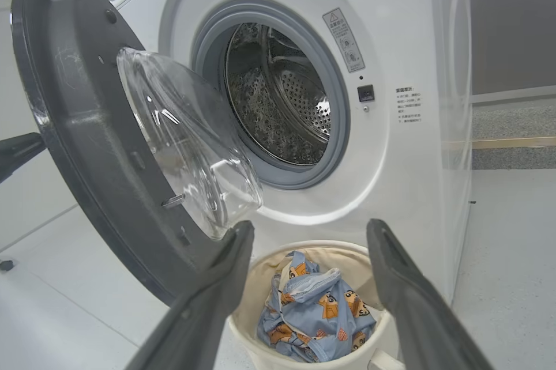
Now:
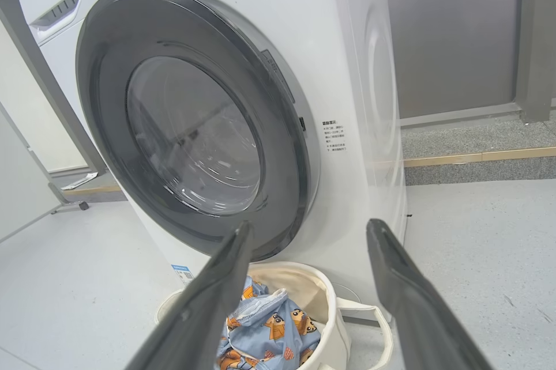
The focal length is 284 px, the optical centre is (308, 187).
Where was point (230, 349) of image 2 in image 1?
[281, 323]
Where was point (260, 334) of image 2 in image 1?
[313, 312]
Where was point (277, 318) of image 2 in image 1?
[330, 297]
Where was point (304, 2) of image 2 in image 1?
out of view
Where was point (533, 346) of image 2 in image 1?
out of view
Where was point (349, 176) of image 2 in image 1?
[421, 152]
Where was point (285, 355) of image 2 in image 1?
[339, 336]
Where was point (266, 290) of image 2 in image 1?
[317, 269]
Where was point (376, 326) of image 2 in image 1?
hidden
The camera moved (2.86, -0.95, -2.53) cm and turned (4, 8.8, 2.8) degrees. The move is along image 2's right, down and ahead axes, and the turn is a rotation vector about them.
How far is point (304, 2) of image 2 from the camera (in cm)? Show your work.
In image 1: out of view, so can't triangulate
Depth by eye ≈ 33.7 cm
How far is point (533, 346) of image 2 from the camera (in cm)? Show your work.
In image 1: out of view, so can't triangulate
Depth by eye ≈ 50.2 cm
